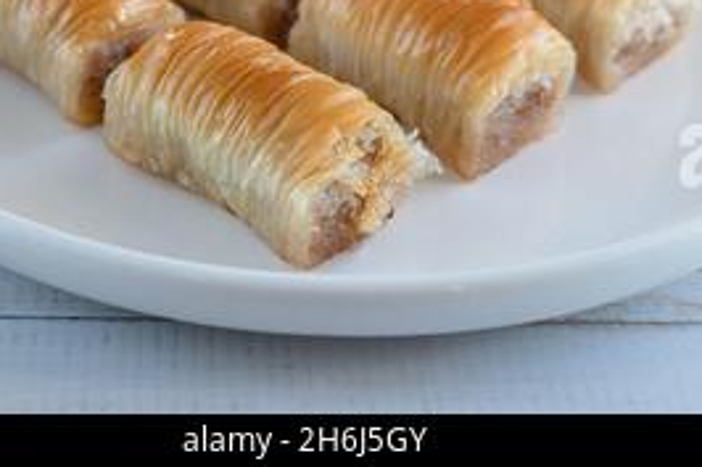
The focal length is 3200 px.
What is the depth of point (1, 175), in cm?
49.8
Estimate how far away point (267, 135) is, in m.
0.487
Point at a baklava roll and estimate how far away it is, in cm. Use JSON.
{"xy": [259, 138], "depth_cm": 48.7}
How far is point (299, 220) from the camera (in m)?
0.473
